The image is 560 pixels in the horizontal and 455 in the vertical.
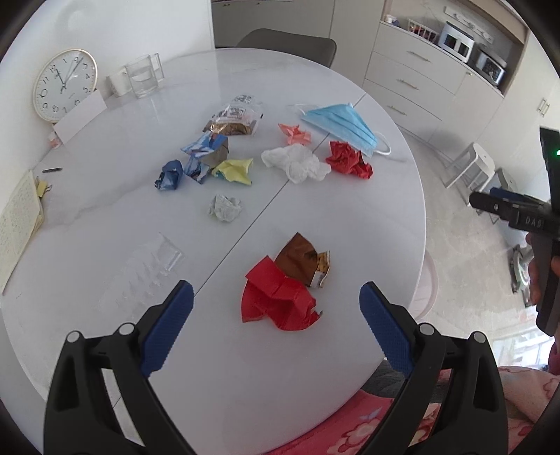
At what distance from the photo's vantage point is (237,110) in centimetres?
33.9

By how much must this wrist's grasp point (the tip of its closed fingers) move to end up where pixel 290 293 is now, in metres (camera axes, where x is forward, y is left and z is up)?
(0.070, -0.014, -0.028)

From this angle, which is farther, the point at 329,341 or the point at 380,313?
the point at 329,341

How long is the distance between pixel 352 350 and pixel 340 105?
15.45 inches

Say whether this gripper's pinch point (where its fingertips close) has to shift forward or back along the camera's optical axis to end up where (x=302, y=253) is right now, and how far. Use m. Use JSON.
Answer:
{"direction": "forward", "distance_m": 0.113}

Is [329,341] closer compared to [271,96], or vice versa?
[329,341]

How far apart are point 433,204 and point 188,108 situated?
1580mm

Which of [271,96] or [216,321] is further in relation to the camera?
[271,96]

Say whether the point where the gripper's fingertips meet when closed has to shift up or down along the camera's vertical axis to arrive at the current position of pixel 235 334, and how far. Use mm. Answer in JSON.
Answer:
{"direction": "down", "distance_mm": 82}

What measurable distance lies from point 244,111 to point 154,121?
232mm

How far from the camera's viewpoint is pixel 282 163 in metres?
0.310

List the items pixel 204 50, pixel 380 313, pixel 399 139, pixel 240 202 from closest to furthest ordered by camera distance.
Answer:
pixel 380 313 → pixel 240 202 → pixel 399 139 → pixel 204 50

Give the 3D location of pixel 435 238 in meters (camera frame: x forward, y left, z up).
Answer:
(1.120, -1.034, -0.067)

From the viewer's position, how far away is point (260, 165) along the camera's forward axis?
1.080 feet

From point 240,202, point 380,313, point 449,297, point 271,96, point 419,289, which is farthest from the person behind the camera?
point 449,297

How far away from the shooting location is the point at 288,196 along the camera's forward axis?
304mm

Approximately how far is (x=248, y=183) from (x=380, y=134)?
0.306 m

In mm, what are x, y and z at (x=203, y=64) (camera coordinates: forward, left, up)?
(562, 255, 574)

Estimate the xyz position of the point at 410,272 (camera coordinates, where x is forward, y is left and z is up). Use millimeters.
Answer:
(255, -189, -62)

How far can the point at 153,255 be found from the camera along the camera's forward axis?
19.6cm

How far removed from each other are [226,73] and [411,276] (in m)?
0.681

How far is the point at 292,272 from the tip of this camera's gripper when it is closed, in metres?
0.115

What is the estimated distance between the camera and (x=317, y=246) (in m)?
0.269

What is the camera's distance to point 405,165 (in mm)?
354

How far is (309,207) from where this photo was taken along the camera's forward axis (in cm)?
29.6

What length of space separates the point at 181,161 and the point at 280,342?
1.034 feet

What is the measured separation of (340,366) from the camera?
0.654 ft
